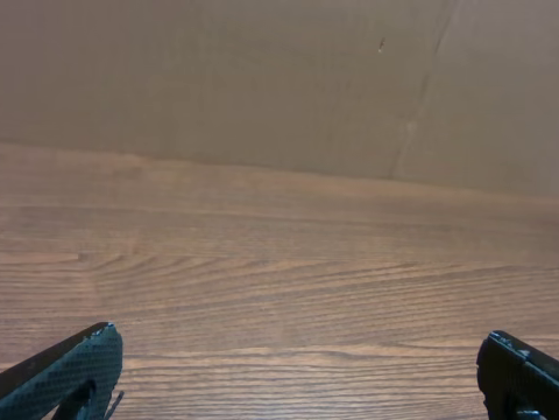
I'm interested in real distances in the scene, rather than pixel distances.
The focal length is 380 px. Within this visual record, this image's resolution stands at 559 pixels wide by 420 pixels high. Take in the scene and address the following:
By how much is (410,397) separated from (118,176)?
0.44 meters

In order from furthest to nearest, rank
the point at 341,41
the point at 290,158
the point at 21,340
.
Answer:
the point at 290,158 → the point at 341,41 → the point at 21,340

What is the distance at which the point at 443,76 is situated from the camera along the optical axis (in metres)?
0.61

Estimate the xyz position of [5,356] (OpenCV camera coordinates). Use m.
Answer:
(-0.190, 0.102, 0.273)

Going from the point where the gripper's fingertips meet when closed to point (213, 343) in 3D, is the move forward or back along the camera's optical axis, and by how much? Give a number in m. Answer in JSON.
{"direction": "forward", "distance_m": 0.215}

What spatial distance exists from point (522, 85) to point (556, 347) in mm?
475

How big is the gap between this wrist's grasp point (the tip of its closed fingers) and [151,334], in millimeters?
247

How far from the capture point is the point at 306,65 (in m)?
0.56

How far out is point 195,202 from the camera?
1.635 ft

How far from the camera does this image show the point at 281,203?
0.54 metres

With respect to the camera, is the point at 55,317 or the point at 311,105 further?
the point at 311,105

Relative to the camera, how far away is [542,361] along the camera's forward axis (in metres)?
0.07

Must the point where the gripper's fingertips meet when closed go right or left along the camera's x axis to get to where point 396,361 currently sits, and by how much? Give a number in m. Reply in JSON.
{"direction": "right", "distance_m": 0.097}

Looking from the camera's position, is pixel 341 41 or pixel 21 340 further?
pixel 341 41

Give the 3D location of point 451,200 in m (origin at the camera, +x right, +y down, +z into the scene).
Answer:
(0.311, -0.018, 0.664)

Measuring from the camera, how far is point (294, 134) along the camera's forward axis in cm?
61.7

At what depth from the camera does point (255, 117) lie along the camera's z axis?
0.59 metres

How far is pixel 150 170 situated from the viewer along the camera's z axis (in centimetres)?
55.6

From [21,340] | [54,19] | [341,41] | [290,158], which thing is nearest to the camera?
[21,340]

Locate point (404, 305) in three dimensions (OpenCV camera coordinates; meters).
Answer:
(0.133, 0.100, 0.390)

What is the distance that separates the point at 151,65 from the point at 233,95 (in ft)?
0.38

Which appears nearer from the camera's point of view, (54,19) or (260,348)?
(260,348)

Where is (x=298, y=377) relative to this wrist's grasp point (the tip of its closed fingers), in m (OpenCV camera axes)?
(0.010, 0.096, 0.199)

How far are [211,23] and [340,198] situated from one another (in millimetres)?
308

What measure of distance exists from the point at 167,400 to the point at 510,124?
2.355 feet

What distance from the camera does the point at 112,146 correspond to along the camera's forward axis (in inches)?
22.81

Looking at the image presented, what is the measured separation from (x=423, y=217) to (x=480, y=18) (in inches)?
12.81
